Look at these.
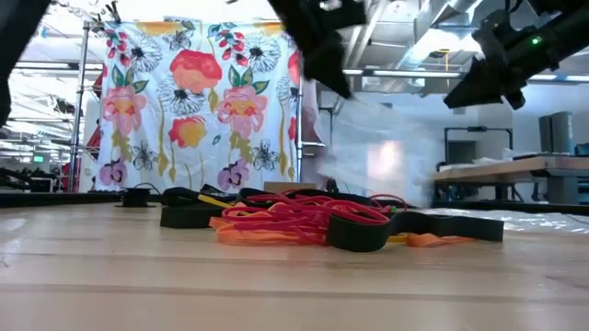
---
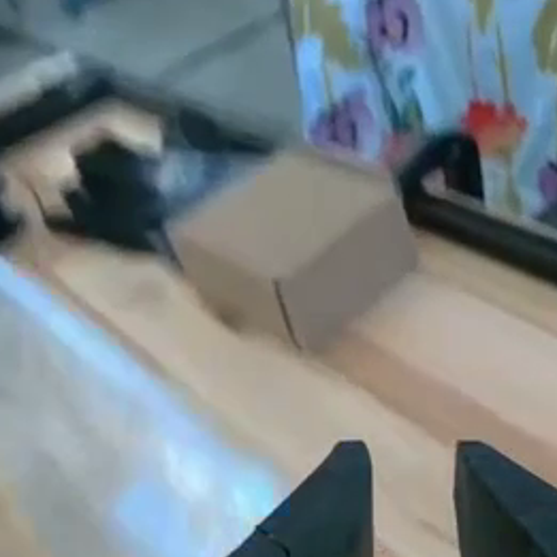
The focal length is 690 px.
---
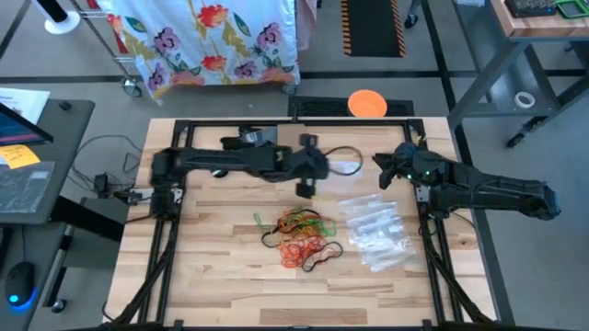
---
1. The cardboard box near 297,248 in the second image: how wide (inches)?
Something like 5.6 in.
